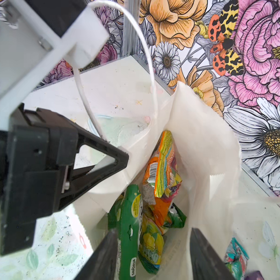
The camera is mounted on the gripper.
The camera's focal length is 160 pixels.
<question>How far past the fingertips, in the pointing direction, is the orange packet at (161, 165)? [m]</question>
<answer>0.160 m</answer>
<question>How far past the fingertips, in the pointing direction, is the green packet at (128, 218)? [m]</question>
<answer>0.099 m</answer>
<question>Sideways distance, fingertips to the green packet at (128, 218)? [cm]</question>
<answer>left 3.5 cm</answer>
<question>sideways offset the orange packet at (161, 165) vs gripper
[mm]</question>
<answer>right 16 mm</answer>
